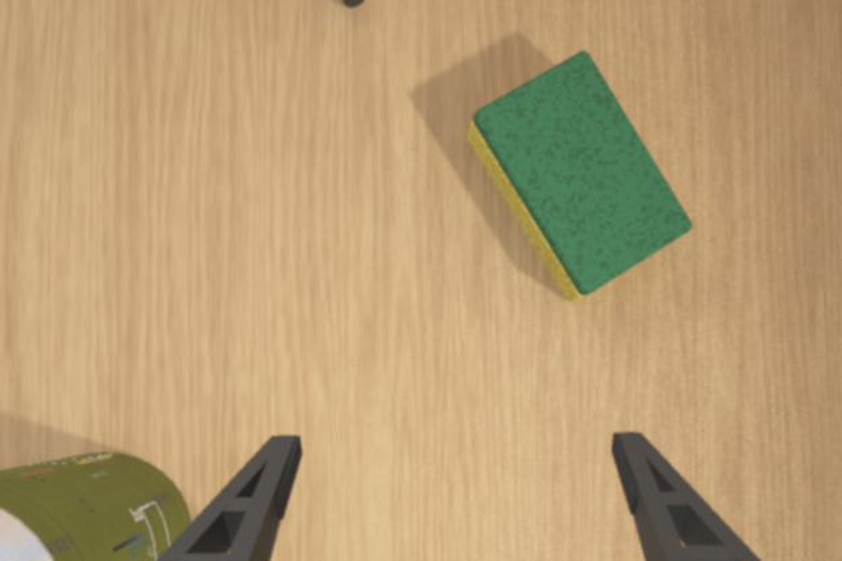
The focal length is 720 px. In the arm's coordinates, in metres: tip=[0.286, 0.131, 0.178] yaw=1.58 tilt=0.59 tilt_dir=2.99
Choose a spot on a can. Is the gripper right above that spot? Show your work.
Can: pixel (73, 554)
Going straight down, the gripper lands at: (415, 418)
Error right in the picture ~ -0.090 m
Error up in the picture ~ -0.030 m
Picture right, in the arm's axes = (cos(yaw), sin(yaw)) = (cos(1.58), sin(1.58)) = (-0.009, 1.000)
Picture up, in the arm's axes = (-sin(yaw), cos(yaw)) = (-1.000, -0.009)
Move = error right * picture right + error up * picture up = -0.090 * (-0.009, 1.000) + (-0.030) * (-1.000, -0.009) = (0.031, -0.090) m
Goal = tip + move = (0.286, 0.131) + (0.031, -0.090) = (0.317, 0.041) m
Distance to move = sqrt(0.031**2 + (-0.090)**2) = 0.095 m
Lined up (within 0.02 m)? 0.095 >= 0.02, so no
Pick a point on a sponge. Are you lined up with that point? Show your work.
Sponge: pixel (576, 175)
Going straight down, the gripper lands at: (415, 418)
Error right in the picture ~ 0.063 m
Error up in the picture ~ 0.096 m
Picture right, in the arm's axes = (cos(yaw), sin(yaw)) = (cos(1.58), sin(1.58)) = (-0.009, 1.000)
Picture up, in the arm's axes = (-sin(yaw), cos(yaw)) = (-1.000, -0.009)
Move = error right * picture right + error up * picture up = 0.063 * (-0.009, 1.000) + 0.096 * (-1.000, -0.009) = (-0.097, 0.062) m
Goal = tip + move = (0.286, 0.131) + (-0.097, 0.062) = (0.189, 0.193) m
Distance to move = sqrt((-0.097)**2 + 0.062**2) = 0.115 m
Lined up (within 0.02 m)? 0.115 >= 0.02, so no
